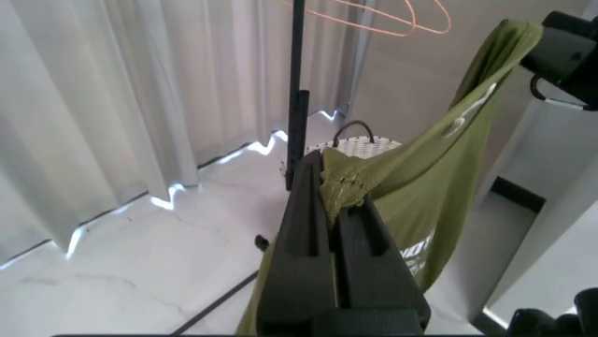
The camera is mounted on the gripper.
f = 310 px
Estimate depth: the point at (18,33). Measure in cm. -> 81.8cm.
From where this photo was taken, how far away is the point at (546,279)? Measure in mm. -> 783mm.
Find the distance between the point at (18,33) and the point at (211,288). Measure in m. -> 0.953m.
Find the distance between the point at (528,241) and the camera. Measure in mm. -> 1089mm.
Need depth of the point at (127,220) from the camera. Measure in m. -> 1.274m.
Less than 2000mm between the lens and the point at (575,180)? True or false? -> True.
